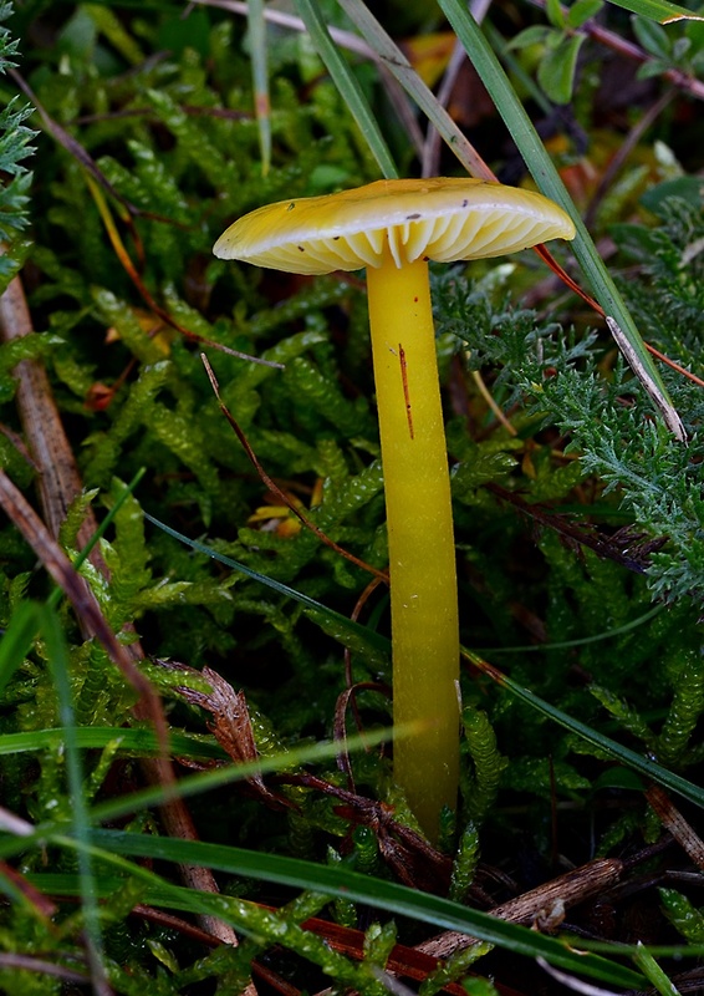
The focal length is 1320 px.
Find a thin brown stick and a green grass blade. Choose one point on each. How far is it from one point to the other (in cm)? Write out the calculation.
Thin brown stick: pixel (275, 487), depth ~ 10.5 cm
Green grass blade: pixel (361, 894), depth ~ 8.1 cm
Difference across the image ~ 2.6 cm
Depth difference = 10.5 - 8.1 = 2.4 cm
Distance = sqrt(difference across the image**2 + depth difference**2) = sqrt(2.6**2 + 2.4**2) = 3.5 cm
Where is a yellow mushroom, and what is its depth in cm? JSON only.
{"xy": [408, 412], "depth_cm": 9.5}
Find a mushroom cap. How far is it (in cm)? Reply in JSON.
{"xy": [394, 224], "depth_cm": 8.3}
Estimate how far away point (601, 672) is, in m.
0.110
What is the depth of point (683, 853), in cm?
9.9
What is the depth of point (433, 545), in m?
0.097
